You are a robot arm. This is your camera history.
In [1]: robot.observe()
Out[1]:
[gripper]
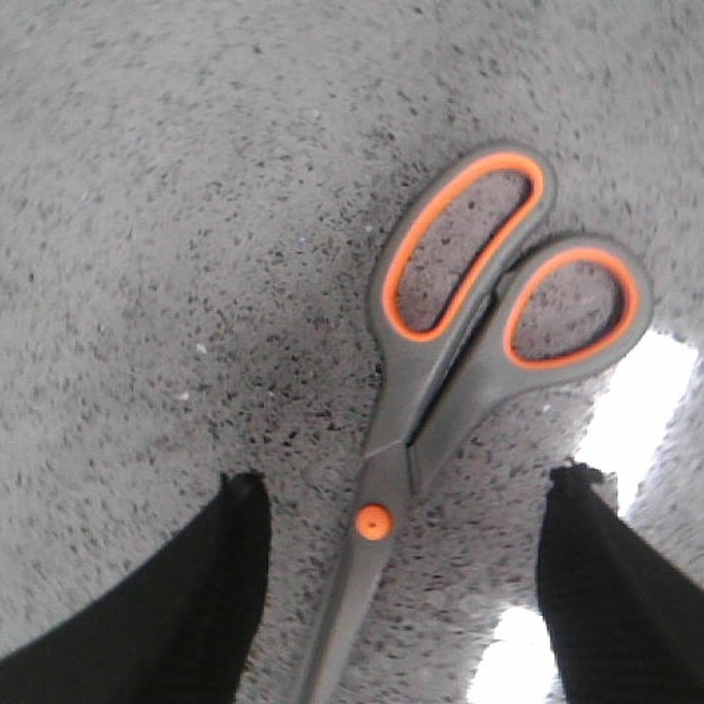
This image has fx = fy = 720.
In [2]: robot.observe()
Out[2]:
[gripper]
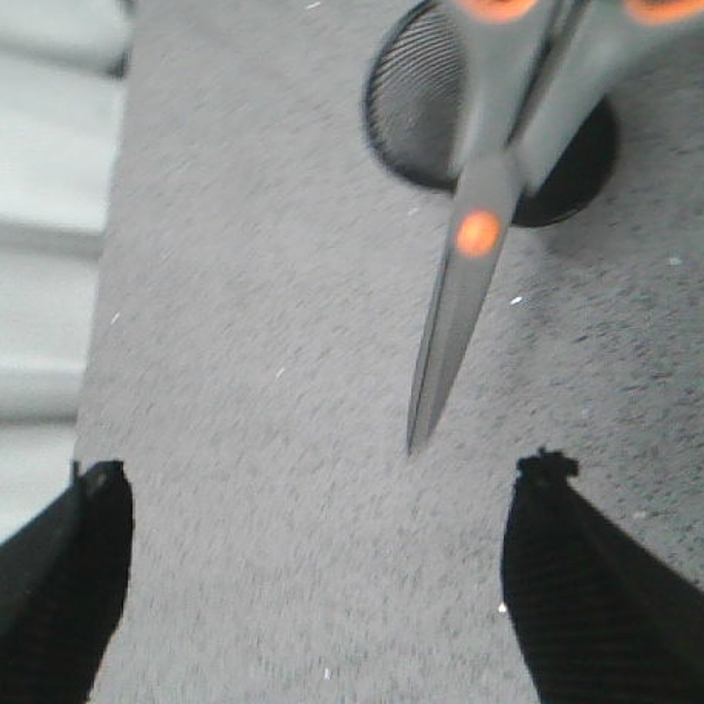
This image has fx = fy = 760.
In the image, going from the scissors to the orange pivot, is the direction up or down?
down
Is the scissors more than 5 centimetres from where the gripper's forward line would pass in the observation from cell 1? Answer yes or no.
no
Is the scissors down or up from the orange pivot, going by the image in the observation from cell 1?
up
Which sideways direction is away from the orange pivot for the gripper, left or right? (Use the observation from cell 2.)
left
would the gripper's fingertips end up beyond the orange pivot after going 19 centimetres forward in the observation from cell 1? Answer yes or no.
yes
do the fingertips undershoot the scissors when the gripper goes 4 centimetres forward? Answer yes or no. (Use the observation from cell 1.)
yes
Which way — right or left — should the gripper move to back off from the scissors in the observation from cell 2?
left
